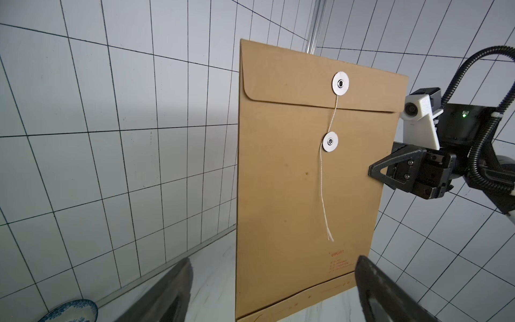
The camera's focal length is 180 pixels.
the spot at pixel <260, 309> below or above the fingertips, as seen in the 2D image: below
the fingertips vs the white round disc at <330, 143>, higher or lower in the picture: lower
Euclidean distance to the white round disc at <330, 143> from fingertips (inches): 6.6
